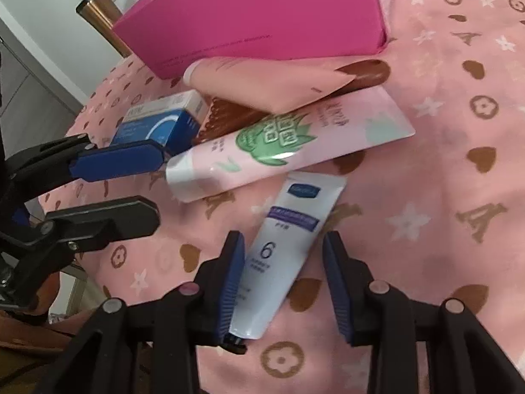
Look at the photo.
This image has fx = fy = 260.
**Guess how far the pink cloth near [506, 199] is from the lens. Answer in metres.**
Somewhere near 0.093 m.

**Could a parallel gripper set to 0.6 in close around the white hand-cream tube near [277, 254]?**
no

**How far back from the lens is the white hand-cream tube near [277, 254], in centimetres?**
Estimated at 12.0 cm.

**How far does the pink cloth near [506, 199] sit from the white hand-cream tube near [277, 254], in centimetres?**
Around 11.8 cm.

